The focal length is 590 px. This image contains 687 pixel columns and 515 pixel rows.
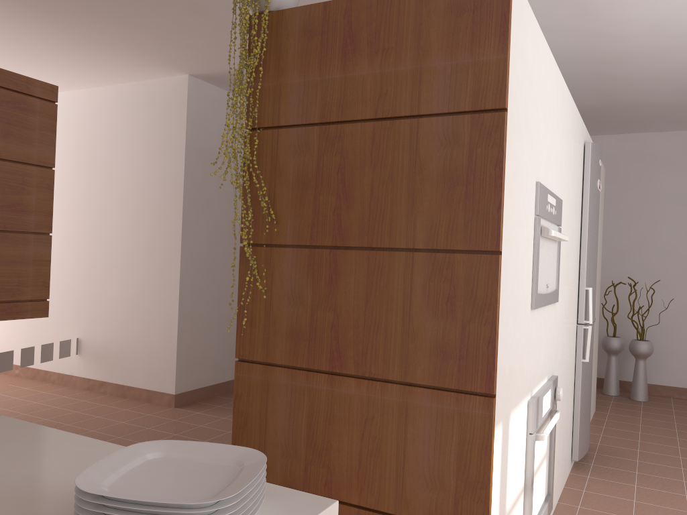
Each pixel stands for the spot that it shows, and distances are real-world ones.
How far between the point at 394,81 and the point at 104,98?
3.79 metres

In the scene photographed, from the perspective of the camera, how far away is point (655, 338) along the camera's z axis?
5.64 meters

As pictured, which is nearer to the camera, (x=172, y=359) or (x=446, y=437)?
(x=446, y=437)

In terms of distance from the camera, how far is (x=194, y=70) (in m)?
4.34

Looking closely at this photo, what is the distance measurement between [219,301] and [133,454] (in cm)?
406

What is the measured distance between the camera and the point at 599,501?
9.82 ft

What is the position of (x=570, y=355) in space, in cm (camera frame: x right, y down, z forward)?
(123, 53, 322)

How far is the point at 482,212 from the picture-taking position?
1.68 meters

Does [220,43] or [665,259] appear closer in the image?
[220,43]

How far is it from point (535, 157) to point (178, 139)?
123 inches

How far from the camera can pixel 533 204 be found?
82.0 inches

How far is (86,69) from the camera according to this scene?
4.43m

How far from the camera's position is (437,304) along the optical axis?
174 centimetres

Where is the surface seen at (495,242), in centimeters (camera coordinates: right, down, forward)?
(42, -4, 166)

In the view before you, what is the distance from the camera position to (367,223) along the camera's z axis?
72.7 inches

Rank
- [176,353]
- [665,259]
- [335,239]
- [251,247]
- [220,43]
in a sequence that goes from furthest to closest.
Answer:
[665,259] > [176,353] > [220,43] > [251,247] > [335,239]

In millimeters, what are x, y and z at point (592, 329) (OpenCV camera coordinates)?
(1523, 441, 3636)

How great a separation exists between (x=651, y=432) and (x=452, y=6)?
3.77 meters

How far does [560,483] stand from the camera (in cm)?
303

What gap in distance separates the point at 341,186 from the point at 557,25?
2105 millimetres

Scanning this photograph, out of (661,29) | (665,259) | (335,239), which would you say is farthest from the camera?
(665,259)

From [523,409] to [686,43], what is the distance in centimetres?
264

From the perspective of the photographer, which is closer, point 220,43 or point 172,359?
point 220,43
